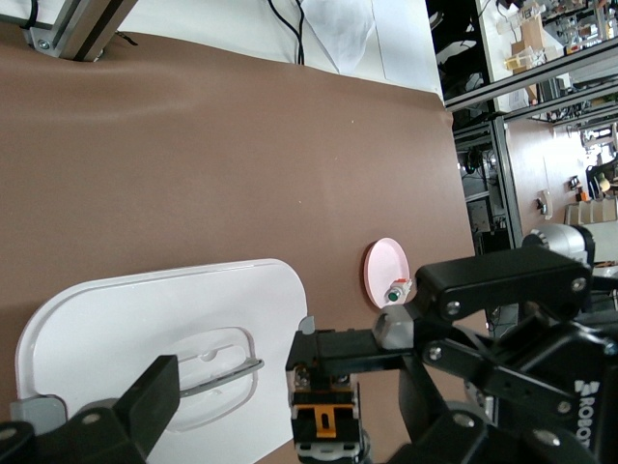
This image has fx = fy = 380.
Farther one, point (202, 146) or the switch @ (328, 411)?
point (202, 146)
Farther one, point (401, 299) or point (574, 266)?
point (401, 299)
Farther one, point (421, 402) or point (303, 277)?
point (303, 277)
Farther one, point (190, 366) or point (46, 27)?
point (46, 27)
The switch @ (328, 411) is how far from point (574, 266), in centimeters?
11.9 cm
How long would a straight line from point (46, 27) to point (401, 299) be, in centimeters?
84.1 cm
